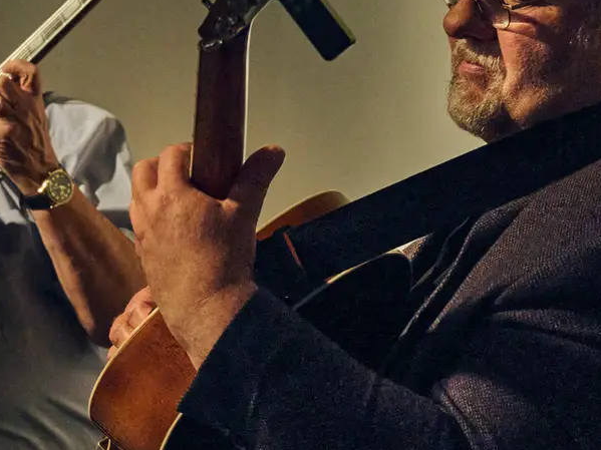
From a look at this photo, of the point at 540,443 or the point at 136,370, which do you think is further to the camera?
the point at 136,370

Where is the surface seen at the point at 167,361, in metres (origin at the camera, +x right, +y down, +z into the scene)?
(-0.15, 0.15, 1.58)

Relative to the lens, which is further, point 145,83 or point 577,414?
point 145,83

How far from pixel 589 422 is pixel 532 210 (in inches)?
8.6

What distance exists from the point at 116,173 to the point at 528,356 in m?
1.31

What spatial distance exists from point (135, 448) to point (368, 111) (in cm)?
135

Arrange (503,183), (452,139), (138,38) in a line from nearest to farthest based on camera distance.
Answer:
(503,183) < (452,139) < (138,38)

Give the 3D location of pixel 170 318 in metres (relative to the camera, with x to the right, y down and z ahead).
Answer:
(-0.12, 0.08, 1.26)

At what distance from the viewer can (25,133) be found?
2108 mm

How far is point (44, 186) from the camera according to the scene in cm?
210

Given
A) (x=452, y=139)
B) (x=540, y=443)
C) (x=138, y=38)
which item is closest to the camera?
(x=540, y=443)

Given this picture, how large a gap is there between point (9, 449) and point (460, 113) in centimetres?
110

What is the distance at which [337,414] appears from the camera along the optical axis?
1.17 m

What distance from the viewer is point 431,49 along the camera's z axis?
272 cm

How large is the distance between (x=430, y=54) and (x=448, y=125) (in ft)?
0.48

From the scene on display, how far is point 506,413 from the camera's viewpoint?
1.17 metres

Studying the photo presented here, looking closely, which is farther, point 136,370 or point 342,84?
point 342,84

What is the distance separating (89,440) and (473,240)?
1.14 meters

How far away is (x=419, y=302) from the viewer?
4.62 feet

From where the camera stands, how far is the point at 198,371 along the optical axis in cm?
122

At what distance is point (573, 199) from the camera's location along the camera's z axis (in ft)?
4.15

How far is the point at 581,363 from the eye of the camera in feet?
3.84

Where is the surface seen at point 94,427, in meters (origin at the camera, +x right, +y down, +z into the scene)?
(-0.34, 0.33, 2.34)
